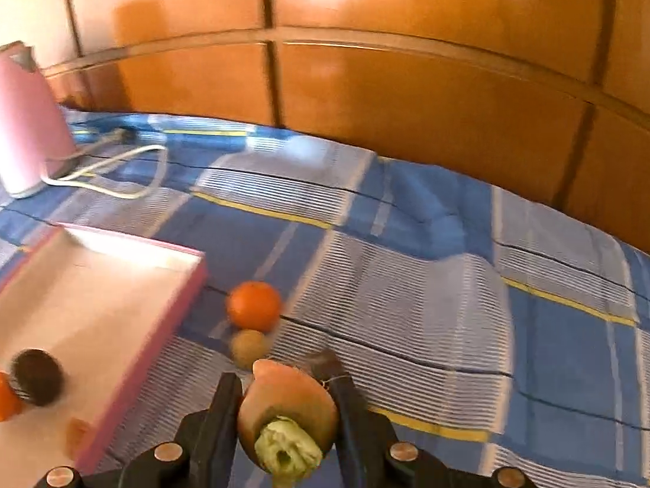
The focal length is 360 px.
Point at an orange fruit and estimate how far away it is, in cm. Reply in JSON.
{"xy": [254, 306], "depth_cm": 25.2}
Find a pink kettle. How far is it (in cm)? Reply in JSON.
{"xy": [7, 108], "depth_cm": 36.1}
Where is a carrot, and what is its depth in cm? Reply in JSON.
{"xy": [287, 421], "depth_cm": 9.2}
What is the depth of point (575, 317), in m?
0.25
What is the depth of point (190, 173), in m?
0.42
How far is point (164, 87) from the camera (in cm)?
47.3
